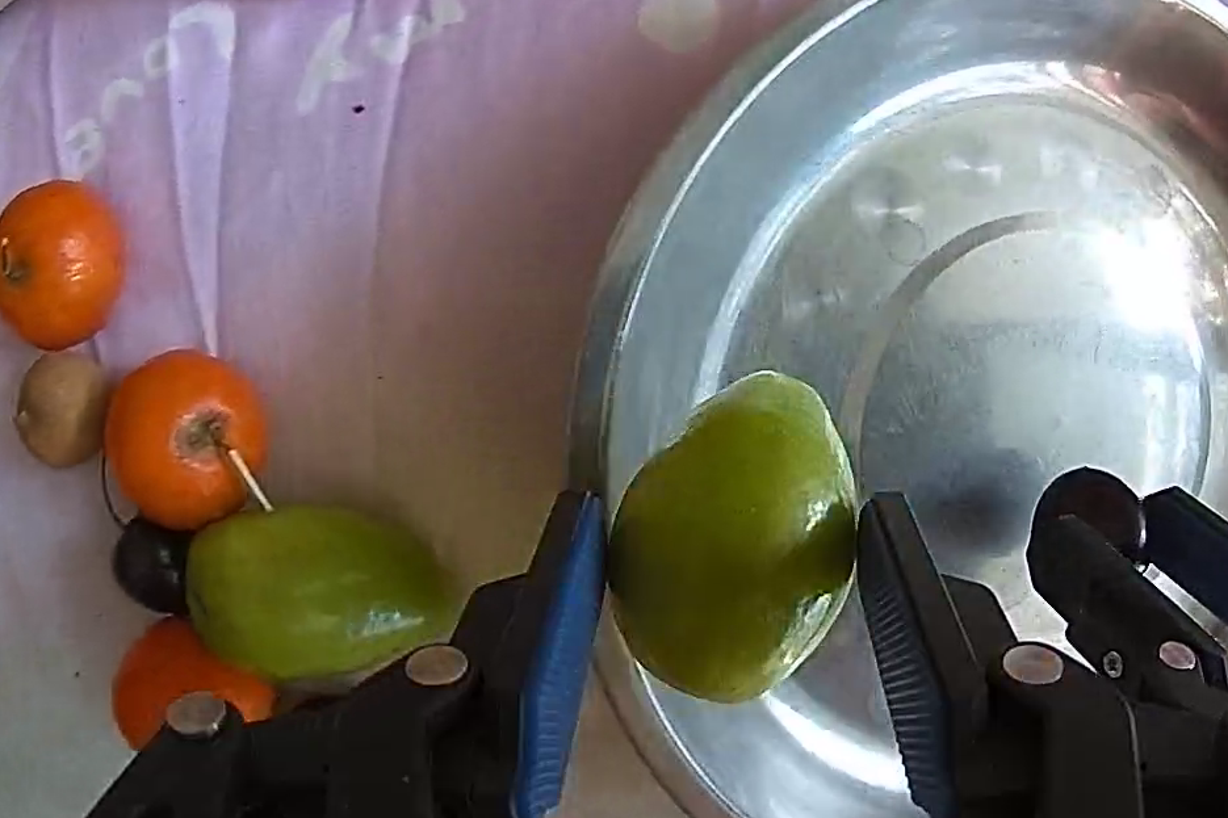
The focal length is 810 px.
Q1. Toward the green fruit at pixel (730, 535), does the printed pink cloth at pixel (367, 192) need to move up or down in the image? Format: JSON
A1. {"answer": "down"}

Q2. Which way, left or right, should the metal bowl at pixel (1015, 197) be dragged across the image to reach the green fruit at pixel (730, 535)? Format: JSON
A2. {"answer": "left"}

Q3. Which direction on screen, down or up, brings the metal bowl at pixel (1015, 197) to the green fruit at pixel (730, 535)? Format: JSON
A3. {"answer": "down"}

Q4. Is the green fruit at pixel (730, 535) too wide to fit between gripper fingers that open to 100 mm? Format: JSON
A4. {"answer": false}

Q5. Looking at the metal bowl at pixel (1015, 197), would the green fruit at pixel (730, 535) have to come closer to the camera or go farther from it to end up there? Format: JSON
A5. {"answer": "farther"}

